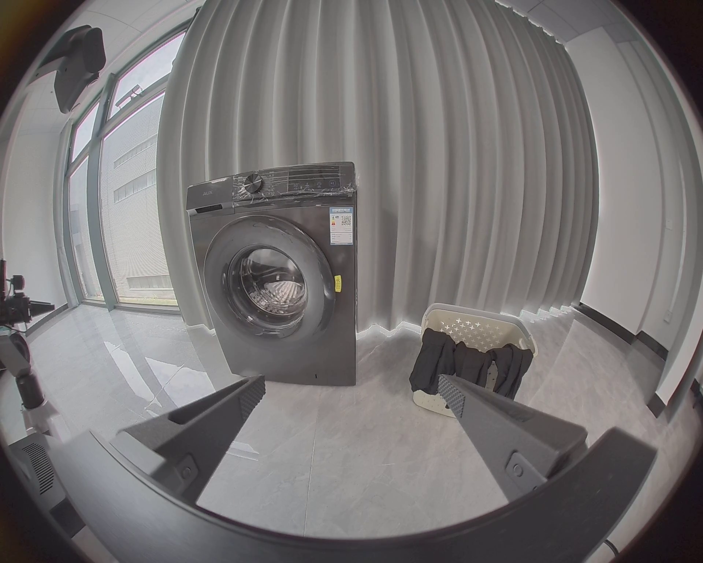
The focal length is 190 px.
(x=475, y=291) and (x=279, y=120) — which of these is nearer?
(x=279, y=120)

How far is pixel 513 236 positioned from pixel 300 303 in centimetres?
128.5

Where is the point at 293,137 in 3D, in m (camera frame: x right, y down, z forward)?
(-0.309, -0.764, 0.836)

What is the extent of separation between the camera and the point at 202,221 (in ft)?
1.74

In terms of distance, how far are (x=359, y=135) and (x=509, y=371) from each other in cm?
108.4

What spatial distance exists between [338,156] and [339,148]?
45mm

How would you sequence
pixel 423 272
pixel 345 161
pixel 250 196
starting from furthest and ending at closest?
pixel 423 272 → pixel 345 161 → pixel 250 196

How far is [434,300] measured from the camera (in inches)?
42.00

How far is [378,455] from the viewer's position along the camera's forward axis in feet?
1.55

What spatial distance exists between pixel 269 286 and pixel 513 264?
1.41 meters

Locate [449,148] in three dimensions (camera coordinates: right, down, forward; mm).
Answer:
(510, -695, 808)

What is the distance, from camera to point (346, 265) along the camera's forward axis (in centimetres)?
57.2

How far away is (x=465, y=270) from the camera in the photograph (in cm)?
100.6

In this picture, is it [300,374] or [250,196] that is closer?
[250,196]

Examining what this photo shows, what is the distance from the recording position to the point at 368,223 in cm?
95.5

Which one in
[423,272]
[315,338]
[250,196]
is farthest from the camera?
[423,272]

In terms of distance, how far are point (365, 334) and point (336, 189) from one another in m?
0.87

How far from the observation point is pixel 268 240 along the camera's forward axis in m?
0.52

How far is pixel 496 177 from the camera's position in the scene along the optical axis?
0.84 meters

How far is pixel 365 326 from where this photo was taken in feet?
3.75

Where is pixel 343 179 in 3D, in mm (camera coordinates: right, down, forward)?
(-22, -280, 486)

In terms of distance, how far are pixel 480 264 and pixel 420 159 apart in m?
0.71

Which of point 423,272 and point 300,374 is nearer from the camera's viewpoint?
point 300,374
